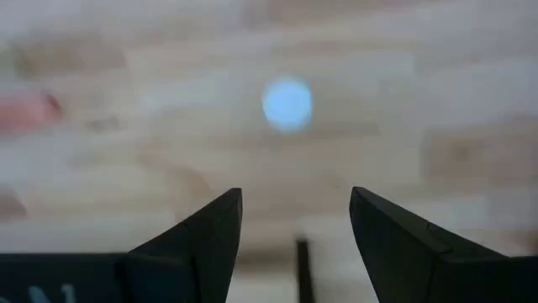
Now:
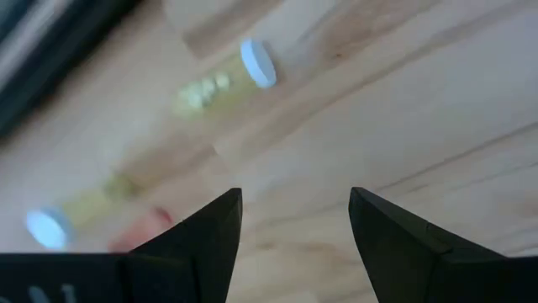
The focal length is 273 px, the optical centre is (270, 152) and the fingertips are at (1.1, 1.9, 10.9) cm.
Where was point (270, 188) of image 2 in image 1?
[162, 111]
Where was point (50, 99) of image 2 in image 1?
out of view
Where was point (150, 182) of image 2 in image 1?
[49, 68]
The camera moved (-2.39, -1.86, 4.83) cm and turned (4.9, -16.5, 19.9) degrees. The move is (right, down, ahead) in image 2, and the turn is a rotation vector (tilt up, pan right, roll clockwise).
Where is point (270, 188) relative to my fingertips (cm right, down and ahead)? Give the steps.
Match in image 1: (162, 111)
Lens distortion: small
Without the rotation = (162, 111) rotated by (-4.9, 16.5, -19.9) degrees = (242, 160)
Parallax in x = 242 - 270 = -28 px
Pixels from centre = 242 - 270 = -28 px
Depth = (focal length × move right - pixels from centre × move ahead) / parallax = (273 × (-2.39) - (-28) × 4.83) / (-28) = (-652.47 - (-135.24)) / (-28) = -517.23 / (-28) = 18.5 cm
Right of the camera = (x - centre x) × depth / focal length = (270 - 270) × 18.5 / 273 = 0.0 cm
Down from the camera = (y - centre y) × depth / focal length = (188 - 152) × 18.5 / 273 = 2.4 cm
Offset = (right, down, depth) - fingertips = (0.0, 2.4, 18.5) - (1.1, 1.9, 10.9) = (-1.1, 0.5, 7.6) cm
Is that point where the fingertips would close? no
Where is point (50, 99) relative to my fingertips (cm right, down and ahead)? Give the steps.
Match in image 1: out of view, so can't triangulate
Depth by eye ≈ 22.2 cm
Right of the camera ≈ -18.2 cm
Down from the camera ≈ -4.4 cm
Offset = (right, down, depth) - fingertips = (-18.2, -4.4, 22.2) - (1.1, 1.9, 10.9) = (-19.3, -6.3, 11.3) cm
Is that point where the fingertips would close? no
